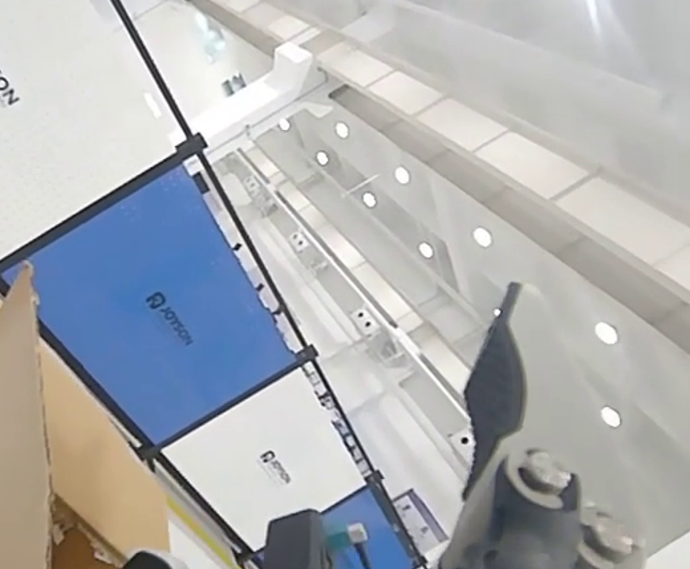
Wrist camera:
farther target (the point at (617,17), the point at (446,292)) = point at (446,292)
estimated 3D distance, the point at (13,37) to the point at (617,17) (centimetres) = 945
the point at (638,325) depth estimate (centimetres) = 975
the point at (621,125) distance from viewpoint (centimetres) = 1016
the point at (246,336) vs the point at (13,37) farther = point at (246,336)
point-to-point distance the point at (638,325)–the point at (645,316) (centimetres) = 15
the point at (645,316) distance from viewpoint (centimetres) = 972
distance the point at (621,125) to the point at (446,292) (centimetres) = 376
